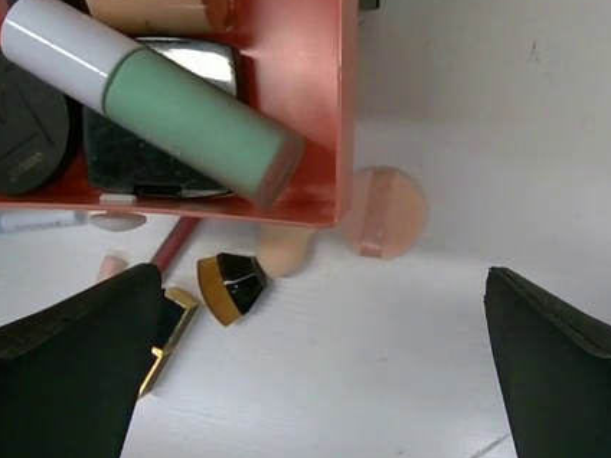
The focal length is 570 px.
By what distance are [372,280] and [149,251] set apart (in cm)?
15.6

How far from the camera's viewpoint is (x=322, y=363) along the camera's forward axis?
383 mm

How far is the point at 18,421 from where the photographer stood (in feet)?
0.294

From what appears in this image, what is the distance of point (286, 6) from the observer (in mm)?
234

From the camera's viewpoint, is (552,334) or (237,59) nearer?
(552,334)

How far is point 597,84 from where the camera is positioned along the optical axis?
35.2 centimetres

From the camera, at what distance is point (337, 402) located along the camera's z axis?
382mm

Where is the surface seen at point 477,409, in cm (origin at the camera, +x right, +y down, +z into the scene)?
(11.3, 11.8, 36.7)

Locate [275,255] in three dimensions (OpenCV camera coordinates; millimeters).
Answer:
(-18, 17, 363)

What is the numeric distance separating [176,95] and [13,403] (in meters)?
0.139

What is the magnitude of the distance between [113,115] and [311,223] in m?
0.089

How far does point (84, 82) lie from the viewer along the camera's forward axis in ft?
0.687

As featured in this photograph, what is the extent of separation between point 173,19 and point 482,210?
0.761 ft

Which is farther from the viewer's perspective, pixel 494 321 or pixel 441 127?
pixel 441 127

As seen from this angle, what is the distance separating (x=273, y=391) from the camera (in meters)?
0.389

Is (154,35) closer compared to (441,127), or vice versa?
(154,35)

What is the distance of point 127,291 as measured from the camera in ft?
0.427

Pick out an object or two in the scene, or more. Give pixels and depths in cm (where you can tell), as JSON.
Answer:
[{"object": "open coral drawer", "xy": [343, 38], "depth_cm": 18.9}, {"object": "brush", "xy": [229, 283], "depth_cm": 36.9}, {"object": "mint tube", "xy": [150, 81], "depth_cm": 20.6}, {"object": "lipstick", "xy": [167, 334]}]
